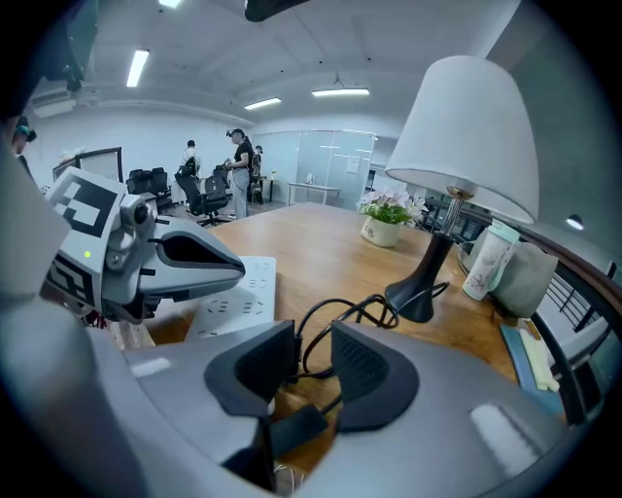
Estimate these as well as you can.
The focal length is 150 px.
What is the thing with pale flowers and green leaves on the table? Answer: A potted plant
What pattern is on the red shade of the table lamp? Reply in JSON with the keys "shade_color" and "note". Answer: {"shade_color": "white", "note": "The lamp's shade is white, not red, and it looks plain."}
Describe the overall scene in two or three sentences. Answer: A wooden table in an office-like room holds a table lamp, a potted plant, a power strip and some other items, with robot grippers in the foreground. Behind the table there are people standing near black office chairs, and a glass partition. Long bright lights are mounted on the ceiling.
From the camera's point of view, which is nearer: the spot at [293, 120] or the power strip at [228, 298]? Reply in plain English. Answer: Between the spot at [293, 120] and the power strip at [228, 298], the one more in the foreground is the power strip at [228, 298].
